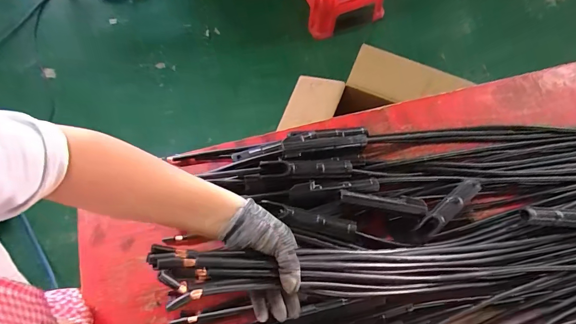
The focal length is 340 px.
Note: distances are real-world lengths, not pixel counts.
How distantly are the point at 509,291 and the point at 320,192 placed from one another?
0.346 m

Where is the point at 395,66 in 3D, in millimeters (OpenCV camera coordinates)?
(336, -295, 1062)

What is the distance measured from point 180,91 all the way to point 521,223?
1416mm

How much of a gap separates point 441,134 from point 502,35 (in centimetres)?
124.8

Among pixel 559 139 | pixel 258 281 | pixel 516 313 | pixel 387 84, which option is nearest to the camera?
pixel 258 281

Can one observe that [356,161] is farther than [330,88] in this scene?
No

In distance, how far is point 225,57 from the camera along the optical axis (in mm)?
1590

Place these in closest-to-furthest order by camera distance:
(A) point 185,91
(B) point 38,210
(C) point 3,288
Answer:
(C) point 3,288 → (B) point 38,210 → (A) point 185,91

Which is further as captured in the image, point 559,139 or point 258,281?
point 559,139

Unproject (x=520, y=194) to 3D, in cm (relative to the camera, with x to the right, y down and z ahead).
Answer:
(42.6, 6.1, 61.4)

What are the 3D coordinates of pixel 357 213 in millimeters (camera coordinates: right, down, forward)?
(118, 87, 578)

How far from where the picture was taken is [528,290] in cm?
55.0

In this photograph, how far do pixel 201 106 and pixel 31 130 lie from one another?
131.9 centimetres

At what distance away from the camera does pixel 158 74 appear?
161.1 centimetres

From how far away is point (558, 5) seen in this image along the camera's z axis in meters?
1.574

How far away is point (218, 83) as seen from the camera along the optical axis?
5.258 ft

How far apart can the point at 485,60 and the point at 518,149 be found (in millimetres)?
1125

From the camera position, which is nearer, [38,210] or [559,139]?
[559,139]

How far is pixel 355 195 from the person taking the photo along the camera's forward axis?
0.541 m

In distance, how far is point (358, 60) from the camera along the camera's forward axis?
1076 millimetres

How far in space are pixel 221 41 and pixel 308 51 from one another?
0.401m

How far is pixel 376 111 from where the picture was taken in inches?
26.93

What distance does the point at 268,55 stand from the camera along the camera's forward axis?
160.1 centimetres
